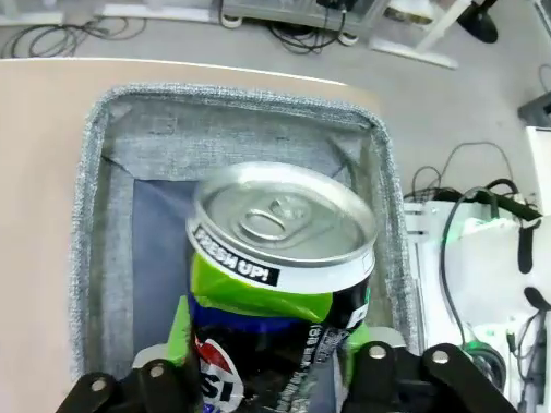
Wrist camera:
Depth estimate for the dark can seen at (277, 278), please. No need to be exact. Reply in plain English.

10cm from the camera.

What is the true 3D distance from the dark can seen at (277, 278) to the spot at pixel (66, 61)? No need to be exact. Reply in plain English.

About 35cm.

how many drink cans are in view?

just one

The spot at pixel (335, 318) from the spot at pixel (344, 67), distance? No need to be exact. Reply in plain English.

Roughly 165cm in a straight line.

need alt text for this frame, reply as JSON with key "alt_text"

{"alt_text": "A drink can held by a robot gripper above a grey fabric bin on a table, with cables on the floor behind"}

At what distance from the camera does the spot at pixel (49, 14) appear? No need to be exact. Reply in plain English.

120cm from the camera.

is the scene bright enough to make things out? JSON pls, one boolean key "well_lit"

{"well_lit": true}

